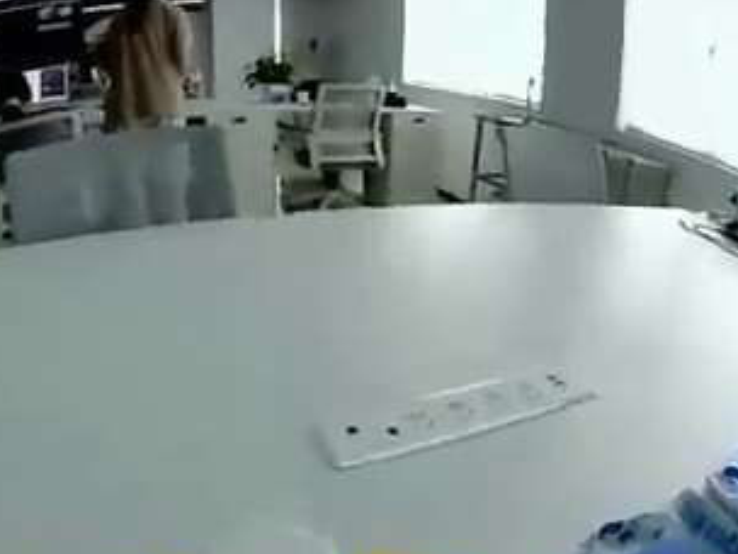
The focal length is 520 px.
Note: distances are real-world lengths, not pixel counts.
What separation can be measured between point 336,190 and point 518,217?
2.38 metres

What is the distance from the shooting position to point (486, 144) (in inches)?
134.64

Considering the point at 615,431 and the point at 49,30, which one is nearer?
the point at 615,431

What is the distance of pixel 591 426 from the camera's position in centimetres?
43.0

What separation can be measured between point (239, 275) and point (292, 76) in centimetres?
315.1

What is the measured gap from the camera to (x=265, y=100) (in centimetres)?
339.5

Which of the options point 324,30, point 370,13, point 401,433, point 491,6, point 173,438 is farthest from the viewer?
point 324,30

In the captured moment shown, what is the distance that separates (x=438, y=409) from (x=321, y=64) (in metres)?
6.03

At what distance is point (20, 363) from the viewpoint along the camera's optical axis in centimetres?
42.4

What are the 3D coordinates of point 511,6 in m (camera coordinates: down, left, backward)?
(-1.919, -1.081, -3.194)

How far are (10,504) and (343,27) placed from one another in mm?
5800

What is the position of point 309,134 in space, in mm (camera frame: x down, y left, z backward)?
(-888, 345, -3098)

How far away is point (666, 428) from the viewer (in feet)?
1.43

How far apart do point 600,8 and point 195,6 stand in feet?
14.75

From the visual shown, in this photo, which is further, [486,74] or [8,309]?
[486,74]

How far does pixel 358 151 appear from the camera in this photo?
3271 mm

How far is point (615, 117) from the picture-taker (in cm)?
257.7

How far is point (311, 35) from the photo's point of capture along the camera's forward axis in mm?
5928

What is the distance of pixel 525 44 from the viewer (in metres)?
3.16

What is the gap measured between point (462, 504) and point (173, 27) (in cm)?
251.2

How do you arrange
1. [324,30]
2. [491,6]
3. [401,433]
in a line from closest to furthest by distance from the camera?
[401,433] < [491,6] < [324,30]

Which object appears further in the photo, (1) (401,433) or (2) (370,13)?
(2) (370,13)

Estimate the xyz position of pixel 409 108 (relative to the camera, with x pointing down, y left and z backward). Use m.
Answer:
(-1.155, -0.304, -3.392)
